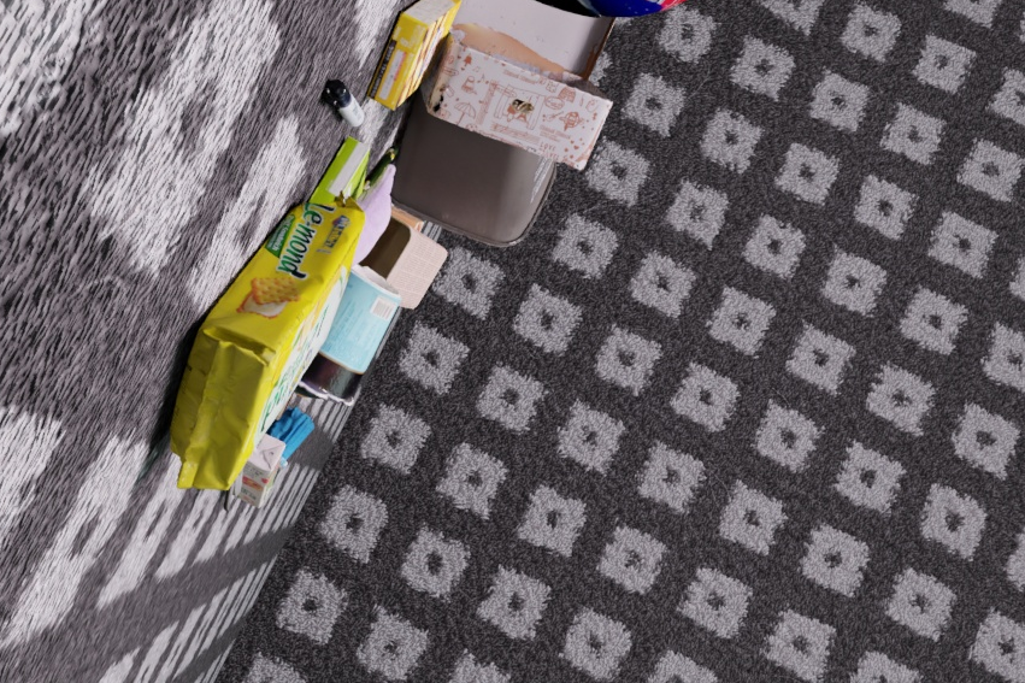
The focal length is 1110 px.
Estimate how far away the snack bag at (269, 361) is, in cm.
89.7
